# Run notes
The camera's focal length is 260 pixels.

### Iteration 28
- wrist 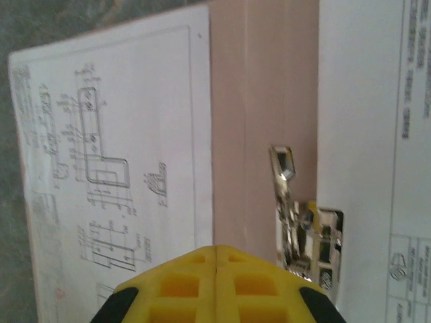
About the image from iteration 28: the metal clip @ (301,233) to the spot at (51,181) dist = 22 cm

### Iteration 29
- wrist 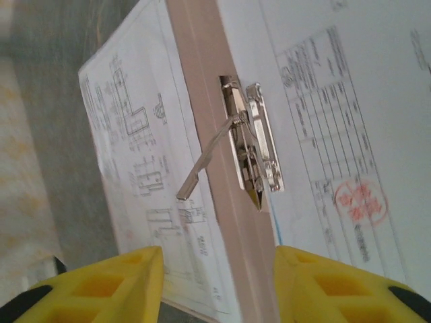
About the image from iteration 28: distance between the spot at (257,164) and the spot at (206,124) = 4 cm
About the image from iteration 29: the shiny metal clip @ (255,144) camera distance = 18 cm
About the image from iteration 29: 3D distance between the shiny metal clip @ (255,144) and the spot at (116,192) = 23 cm
